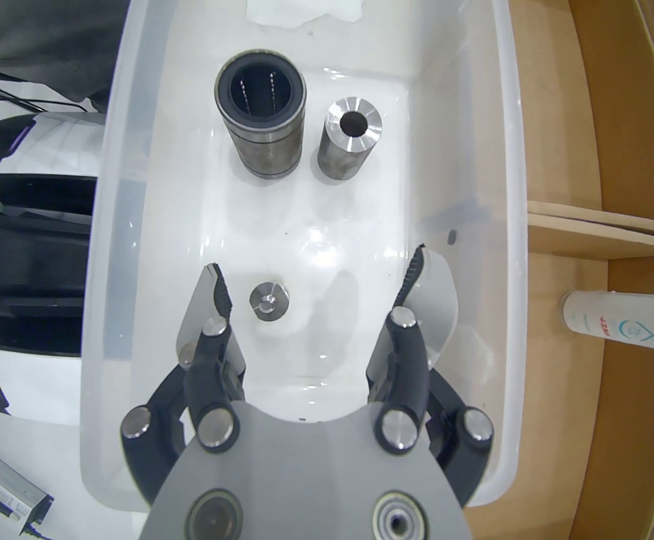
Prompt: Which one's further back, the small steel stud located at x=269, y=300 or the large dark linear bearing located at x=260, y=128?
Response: small steel stud

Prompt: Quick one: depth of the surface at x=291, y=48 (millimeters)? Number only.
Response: 186

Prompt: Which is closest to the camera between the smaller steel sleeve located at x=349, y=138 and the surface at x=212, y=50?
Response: smaller steel sleeve located at x=349, y=138

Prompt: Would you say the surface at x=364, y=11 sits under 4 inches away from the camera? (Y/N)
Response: N

